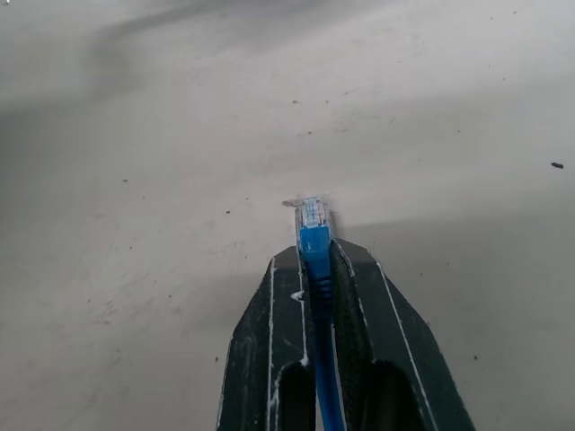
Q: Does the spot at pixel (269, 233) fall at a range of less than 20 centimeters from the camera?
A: yep
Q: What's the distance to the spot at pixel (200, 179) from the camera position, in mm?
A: 128 millimeters
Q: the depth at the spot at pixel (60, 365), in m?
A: 0.099 meters
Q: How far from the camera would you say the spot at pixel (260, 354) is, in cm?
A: 6.1 centimeters
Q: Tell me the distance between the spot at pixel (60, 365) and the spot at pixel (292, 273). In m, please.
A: 0.075 meters
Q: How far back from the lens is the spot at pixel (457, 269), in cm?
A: 9.8 centimeters
